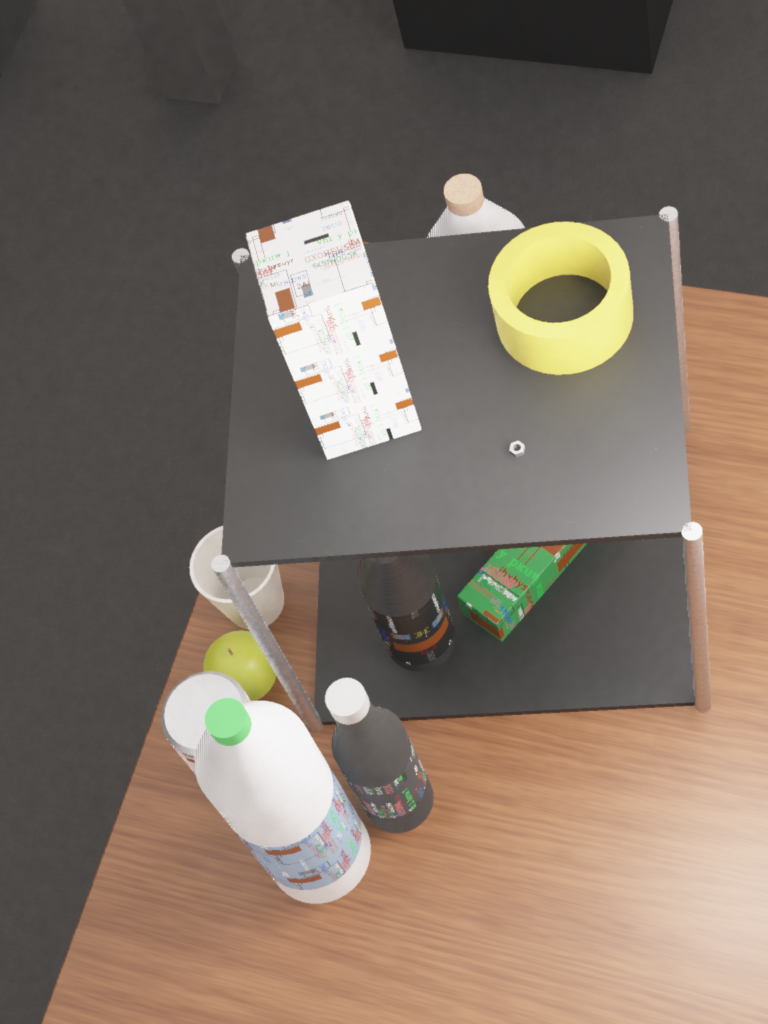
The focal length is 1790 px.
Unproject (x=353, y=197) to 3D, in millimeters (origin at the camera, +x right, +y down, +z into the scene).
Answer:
(-46, -476, 2714)

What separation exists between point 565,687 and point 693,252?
1182mm

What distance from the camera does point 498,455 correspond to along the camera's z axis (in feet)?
4.23

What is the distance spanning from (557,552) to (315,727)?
10.19 inches

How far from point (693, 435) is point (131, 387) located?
1189 mm

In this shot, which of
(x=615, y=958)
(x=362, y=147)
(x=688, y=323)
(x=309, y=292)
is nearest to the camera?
(x=309, y=292)

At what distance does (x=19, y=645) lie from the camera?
8.051 feet

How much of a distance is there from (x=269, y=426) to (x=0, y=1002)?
3.864ft

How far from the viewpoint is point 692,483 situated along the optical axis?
63.47 inches

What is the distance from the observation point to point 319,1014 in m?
1.45

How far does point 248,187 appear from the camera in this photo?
2.76 m

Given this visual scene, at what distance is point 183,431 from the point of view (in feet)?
8.43

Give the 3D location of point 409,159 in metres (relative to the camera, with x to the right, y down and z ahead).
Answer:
(0.039, -0.537, 2.729)

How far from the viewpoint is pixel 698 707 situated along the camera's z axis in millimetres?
1503

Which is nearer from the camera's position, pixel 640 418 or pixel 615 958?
pixel 640 418

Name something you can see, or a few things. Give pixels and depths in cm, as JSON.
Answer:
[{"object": "bottle", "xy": [378, 759], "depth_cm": 137.6}, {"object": "box", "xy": [333, 329], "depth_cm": 117.9}]

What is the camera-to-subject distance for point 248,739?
125.3 centimetres

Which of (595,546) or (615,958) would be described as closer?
(615,958)
